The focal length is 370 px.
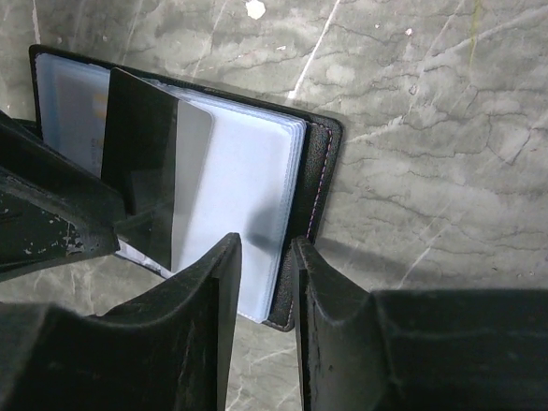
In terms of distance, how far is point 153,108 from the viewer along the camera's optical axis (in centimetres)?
15.3

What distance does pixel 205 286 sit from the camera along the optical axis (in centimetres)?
9.4

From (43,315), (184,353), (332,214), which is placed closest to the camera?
(43,315)

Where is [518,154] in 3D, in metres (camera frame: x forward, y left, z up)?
(0.116, -0.079, 0.016)

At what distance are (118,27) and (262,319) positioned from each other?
14.5 cm

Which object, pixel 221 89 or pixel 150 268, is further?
pixel 150 268

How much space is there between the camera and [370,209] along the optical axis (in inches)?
5.60

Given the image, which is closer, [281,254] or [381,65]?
[381,65]

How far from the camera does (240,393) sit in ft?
0.696

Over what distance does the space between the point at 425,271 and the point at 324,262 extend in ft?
0.180

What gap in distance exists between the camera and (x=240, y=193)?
151 mm

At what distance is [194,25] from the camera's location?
14.5 cm

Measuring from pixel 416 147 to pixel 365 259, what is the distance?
0.165ft

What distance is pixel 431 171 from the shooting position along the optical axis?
128 mm

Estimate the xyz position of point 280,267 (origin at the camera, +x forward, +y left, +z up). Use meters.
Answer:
(0.159, -0.003, -0.026)

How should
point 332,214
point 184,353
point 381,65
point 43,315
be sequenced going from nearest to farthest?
point 43,315
point 184,353
point 381,65
point 332,214

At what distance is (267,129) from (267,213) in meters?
0.034

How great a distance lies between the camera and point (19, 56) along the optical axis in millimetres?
189

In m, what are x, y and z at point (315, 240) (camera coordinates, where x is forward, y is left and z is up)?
(0.156, -0.018, -0.015)

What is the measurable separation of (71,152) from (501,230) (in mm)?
194

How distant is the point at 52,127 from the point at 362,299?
176 mm

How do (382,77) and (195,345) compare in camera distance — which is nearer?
(195,345)

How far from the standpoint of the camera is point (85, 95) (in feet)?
0.553
